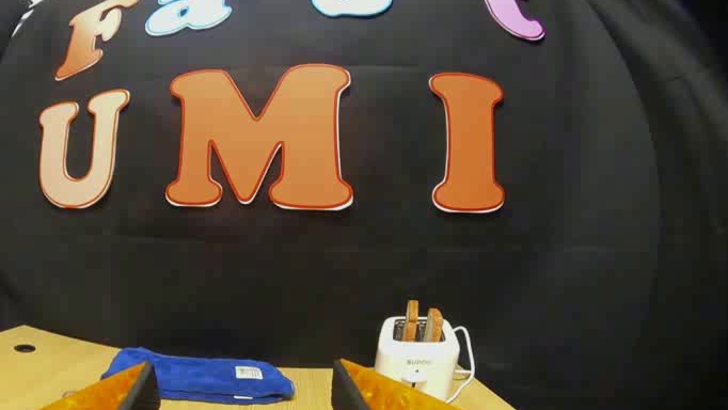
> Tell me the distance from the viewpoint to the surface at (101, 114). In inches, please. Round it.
Roughly 22 inches.
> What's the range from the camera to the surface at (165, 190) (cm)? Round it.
Roughly 56 centimetres.
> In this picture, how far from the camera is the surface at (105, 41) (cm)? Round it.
Roughly 58 centimetres.
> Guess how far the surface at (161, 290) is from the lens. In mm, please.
Roughly 546 millimetres.
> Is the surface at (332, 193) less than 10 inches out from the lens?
No.
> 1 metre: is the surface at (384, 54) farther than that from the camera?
No.
